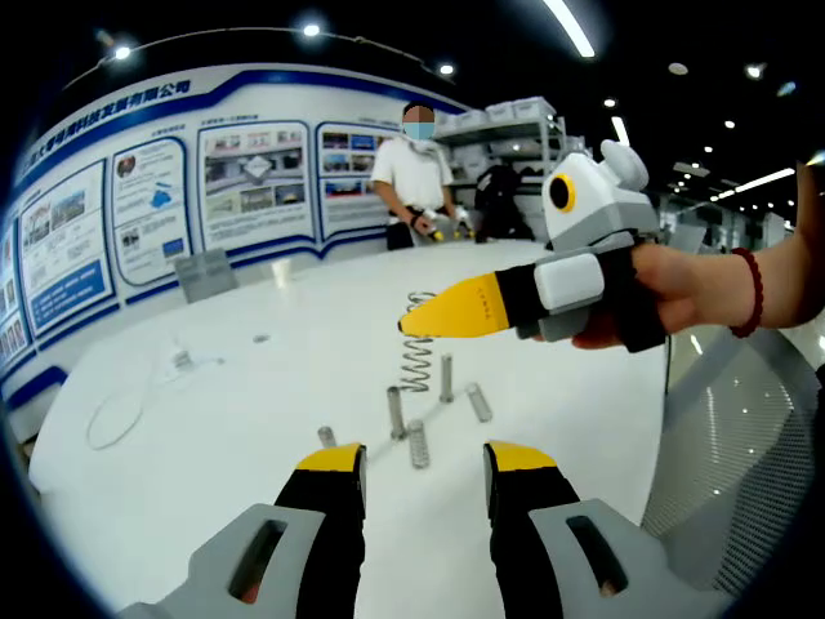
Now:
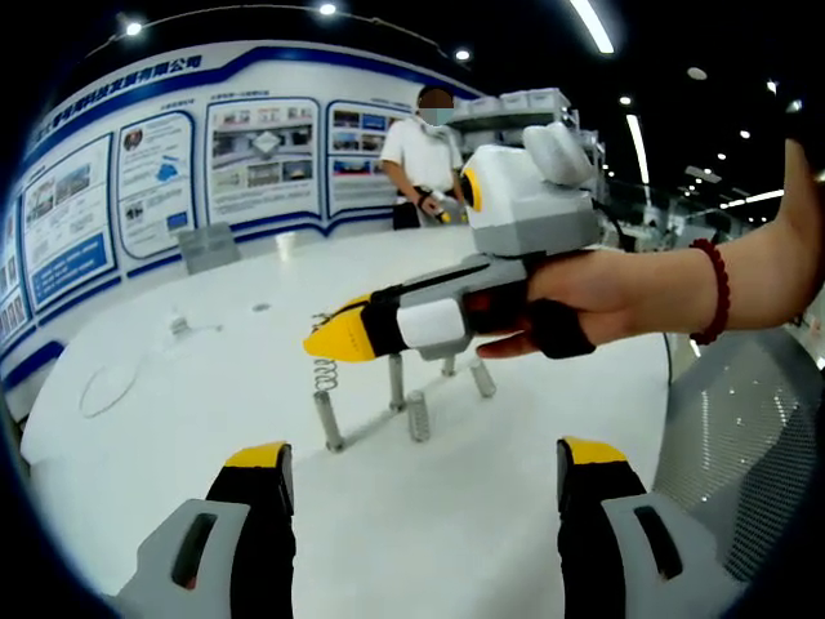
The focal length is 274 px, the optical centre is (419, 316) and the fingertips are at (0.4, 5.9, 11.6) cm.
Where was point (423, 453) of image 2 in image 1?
[425, 478]
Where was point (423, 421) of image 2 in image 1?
[422, 448]
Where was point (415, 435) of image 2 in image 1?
[416, 462]
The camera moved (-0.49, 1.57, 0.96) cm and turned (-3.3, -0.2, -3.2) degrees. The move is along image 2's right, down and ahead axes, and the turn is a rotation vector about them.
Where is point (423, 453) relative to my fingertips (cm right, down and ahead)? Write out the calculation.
Match in image 1: (425, 478)
Lens distortion: too large to triangulate
Depth ≈ 19.7 cm
Right of the camera ≈ 0.3 cm
Down from the camera ≈ 10.8 cm
Offset = (right, down, depth) - fingertips = (0.3, 10.8, 19.7) - (0.4, 5.9, 11.6) = (-0.1, 4.9, 8.1) cm
Between the fingers? no
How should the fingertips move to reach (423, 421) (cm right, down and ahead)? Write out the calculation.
Match in image 1: (422, 448)
Lens distortion: small
Without the rotation = (422, 448) rotated by (3.3, 0.2, 3.2) degrees = (416, 429)
Disparity in y = 429 - 421 = 8 px, too small to triangulate
Depth ≈ 22.5 cm
Right of the camera ≈ 0.3 cm
Down from the camera ≈ 9.1 cm
Offset = (right, down, depth) - fingertips = (0.3, 9.1, 22.5) - (0.4, 5.9, 11.6) = (-0.1, 3.2, 10.9) cm
Between the fingers? no
